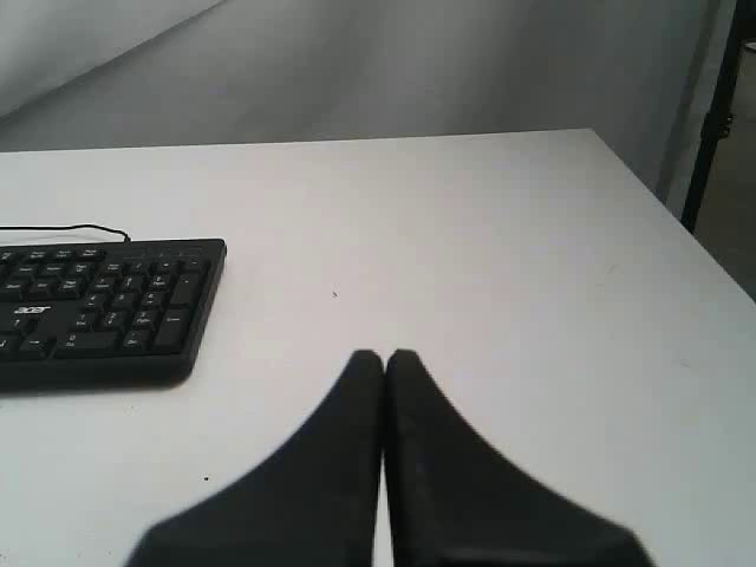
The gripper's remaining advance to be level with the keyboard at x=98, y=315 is 24.8 centimetres.
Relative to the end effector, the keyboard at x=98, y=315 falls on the left.
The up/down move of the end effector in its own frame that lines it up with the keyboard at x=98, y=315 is 9.4 centimetres down.
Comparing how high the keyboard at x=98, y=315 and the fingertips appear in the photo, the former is higher.
